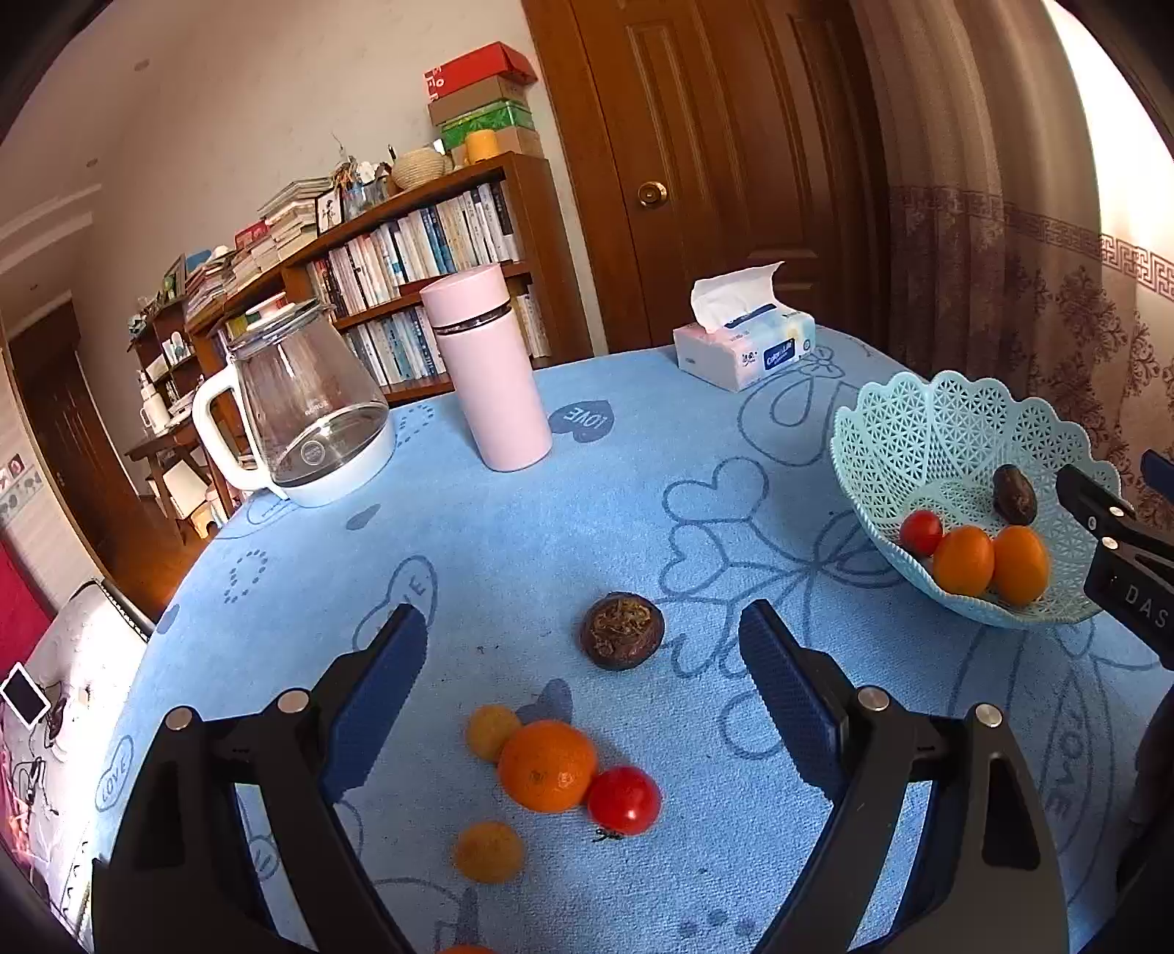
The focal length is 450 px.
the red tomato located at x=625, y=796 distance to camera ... 13.4 centimetres.
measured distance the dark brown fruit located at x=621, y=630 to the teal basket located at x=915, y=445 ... 24.1 centimetres.
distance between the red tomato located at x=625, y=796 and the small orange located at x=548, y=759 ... 3.2 centimetres.
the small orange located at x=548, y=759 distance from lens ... 14.4 centimetres.
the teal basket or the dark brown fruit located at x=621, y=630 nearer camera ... The dark brown fruit.
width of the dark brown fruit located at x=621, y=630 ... 3.9 centimetres.
